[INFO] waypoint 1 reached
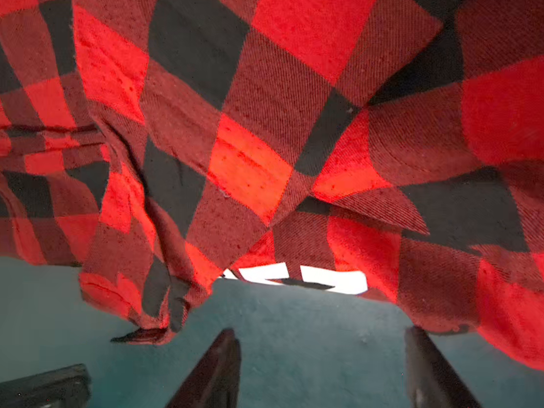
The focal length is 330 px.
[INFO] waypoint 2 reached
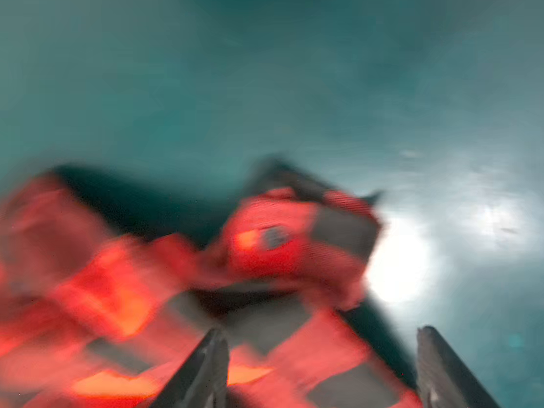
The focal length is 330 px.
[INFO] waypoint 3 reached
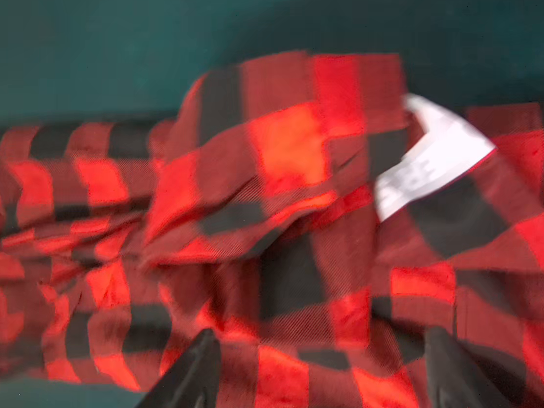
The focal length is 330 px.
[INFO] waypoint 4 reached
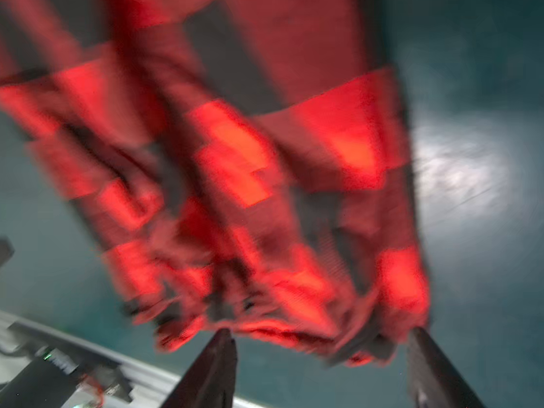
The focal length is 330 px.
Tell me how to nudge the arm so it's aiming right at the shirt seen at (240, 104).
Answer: Translate 1.1 inches left and 1.7 inches up.
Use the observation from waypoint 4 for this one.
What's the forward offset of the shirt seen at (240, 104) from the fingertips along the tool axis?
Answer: Roughly 3.0 inches.
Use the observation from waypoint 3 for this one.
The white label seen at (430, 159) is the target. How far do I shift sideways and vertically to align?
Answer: The offset is 2.4 inches right and 0.6 inches up.
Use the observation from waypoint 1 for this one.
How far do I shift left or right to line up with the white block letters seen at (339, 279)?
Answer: Just about 0.7 inches right.
